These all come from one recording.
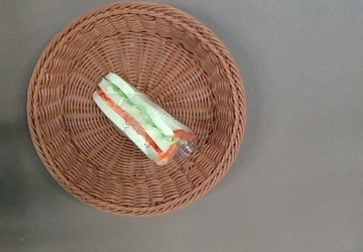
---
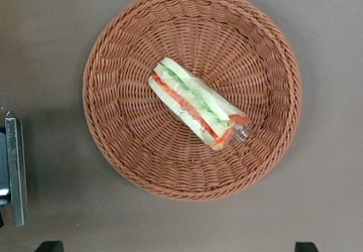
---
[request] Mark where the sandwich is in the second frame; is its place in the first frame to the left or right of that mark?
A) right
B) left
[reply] B) left
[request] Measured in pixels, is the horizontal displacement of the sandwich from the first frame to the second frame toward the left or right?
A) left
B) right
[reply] B) right
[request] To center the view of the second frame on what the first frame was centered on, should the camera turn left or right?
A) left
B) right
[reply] B) right
